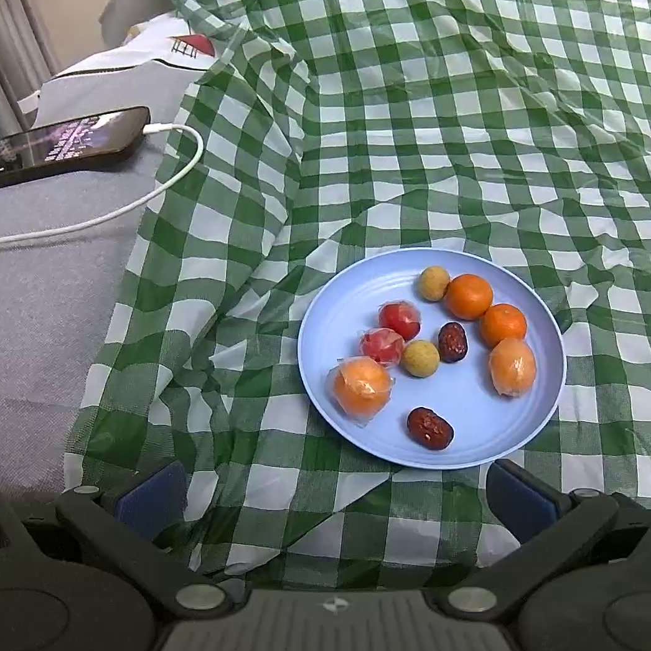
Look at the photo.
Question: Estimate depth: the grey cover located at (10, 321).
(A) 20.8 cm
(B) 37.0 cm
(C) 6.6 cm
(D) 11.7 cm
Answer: (A)

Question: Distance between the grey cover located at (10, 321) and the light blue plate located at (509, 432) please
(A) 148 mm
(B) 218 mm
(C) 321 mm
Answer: (C)

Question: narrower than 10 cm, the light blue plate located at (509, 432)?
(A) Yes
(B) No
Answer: (B)

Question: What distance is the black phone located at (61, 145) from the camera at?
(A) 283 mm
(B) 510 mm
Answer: (A)

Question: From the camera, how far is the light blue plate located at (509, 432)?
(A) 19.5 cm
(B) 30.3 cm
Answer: (B)

